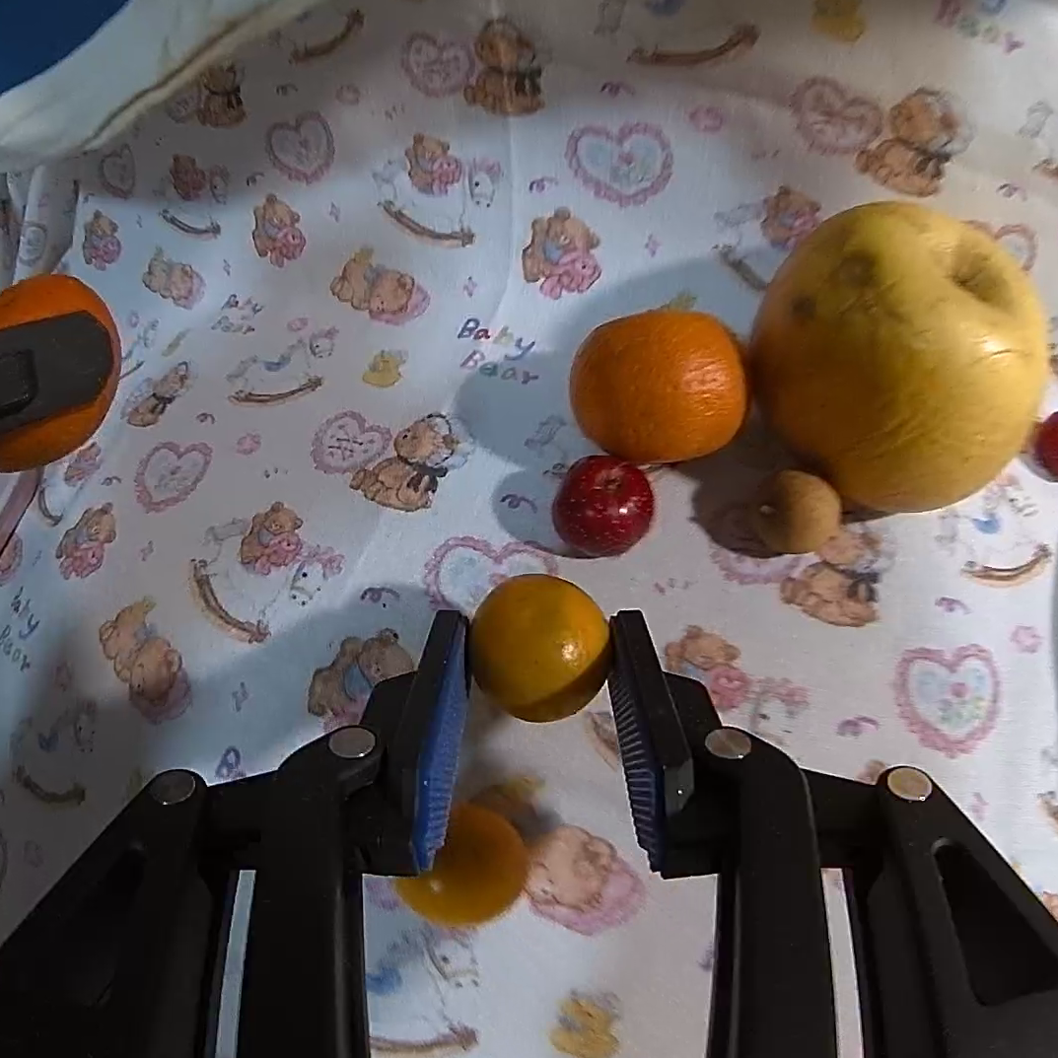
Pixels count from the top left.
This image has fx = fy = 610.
Should the robot plan a narrower path for the big yellow pear located at (896,356) than for the red fruit located at (600,512)? No.
If you rescaled a life-size picture of the red fruit located at (600,512) to the real size of the big yellow pear located at (896,356), would it get bigger? Yes.
If the big yellow pear located at (896,356) were moved slightly leftward in the frame, would it get farther from the red fruit located at (600,512) in the image? No.
Which edge should a side-to-side scan start from, right or left, if the red fruit located at (600,512) is meant to come ahead of the small tan round fruit located at (798,507)? Left.
